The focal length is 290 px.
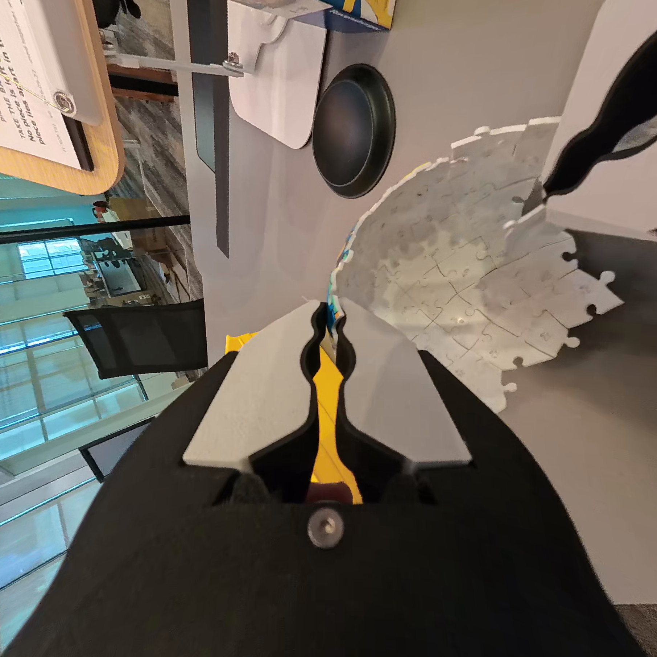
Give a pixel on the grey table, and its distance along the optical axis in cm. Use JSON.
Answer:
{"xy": [470, 71], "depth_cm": 16.4}

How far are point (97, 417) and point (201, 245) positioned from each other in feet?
17.62

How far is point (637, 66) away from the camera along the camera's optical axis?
0.07m

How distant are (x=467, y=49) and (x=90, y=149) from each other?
27.2 cm

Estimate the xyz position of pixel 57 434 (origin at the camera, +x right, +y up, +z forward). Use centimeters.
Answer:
(-390.8, -153.1, 422.7)

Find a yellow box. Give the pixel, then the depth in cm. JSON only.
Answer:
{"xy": [326, 392], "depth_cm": 33.1}

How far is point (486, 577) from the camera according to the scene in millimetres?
44

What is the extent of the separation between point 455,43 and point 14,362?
22.157 feet

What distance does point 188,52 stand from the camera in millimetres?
402

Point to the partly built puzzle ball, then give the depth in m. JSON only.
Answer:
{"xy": [450, 271], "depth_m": 0.176}

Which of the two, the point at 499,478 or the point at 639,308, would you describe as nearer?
the point at 499,478

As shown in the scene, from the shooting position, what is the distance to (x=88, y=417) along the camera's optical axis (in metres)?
4.52

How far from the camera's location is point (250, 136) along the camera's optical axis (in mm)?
351

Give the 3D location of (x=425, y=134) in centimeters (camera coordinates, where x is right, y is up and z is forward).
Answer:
(6.4, 13.0, 19.4)

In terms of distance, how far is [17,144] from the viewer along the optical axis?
0.23m

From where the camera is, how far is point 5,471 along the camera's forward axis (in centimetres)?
355.9

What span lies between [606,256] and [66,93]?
0.33 m

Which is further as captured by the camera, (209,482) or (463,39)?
(463,39)

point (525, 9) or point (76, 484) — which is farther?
point (76, 484)

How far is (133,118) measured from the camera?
10.082 ft
